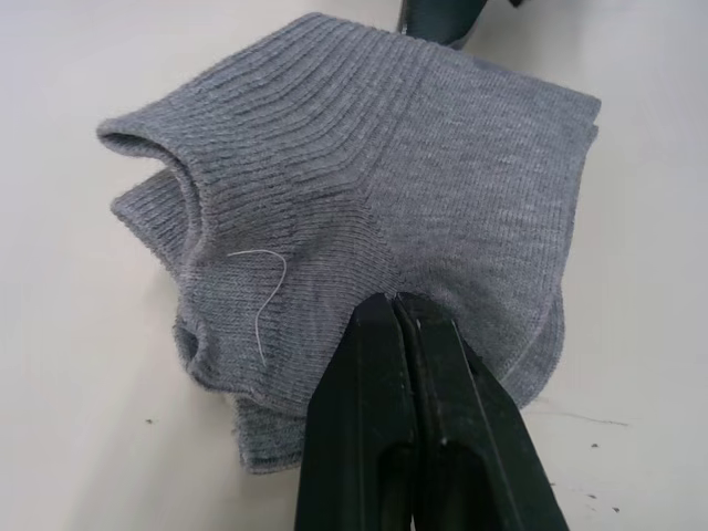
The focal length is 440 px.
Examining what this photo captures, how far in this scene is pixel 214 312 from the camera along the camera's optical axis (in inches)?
3.31

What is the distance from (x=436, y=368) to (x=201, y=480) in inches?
2.30

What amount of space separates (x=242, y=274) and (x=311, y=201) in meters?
0.020

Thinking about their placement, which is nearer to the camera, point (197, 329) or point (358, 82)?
point (197, 329)

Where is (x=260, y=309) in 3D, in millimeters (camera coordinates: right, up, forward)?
(-18, -9, 89)

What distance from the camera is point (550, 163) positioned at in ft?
0.347

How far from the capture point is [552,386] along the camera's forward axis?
10.1 cm

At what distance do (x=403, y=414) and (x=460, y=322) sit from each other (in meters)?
0.040

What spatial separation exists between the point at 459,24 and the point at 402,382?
0.138 meters

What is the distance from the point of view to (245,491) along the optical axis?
3.50 inches

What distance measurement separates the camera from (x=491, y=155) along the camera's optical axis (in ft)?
0.344

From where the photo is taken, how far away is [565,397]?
3.94 inches

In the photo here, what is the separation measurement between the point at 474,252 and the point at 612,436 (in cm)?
5.2

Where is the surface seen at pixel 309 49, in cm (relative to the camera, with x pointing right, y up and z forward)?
(-0.9, 4.9, 10.2)

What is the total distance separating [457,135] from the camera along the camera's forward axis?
10.7 centimetres

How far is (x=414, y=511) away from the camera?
0.198 ft

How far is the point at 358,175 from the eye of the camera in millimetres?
97

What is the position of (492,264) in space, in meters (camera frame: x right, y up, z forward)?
(0.031, -0.001, 0.095)
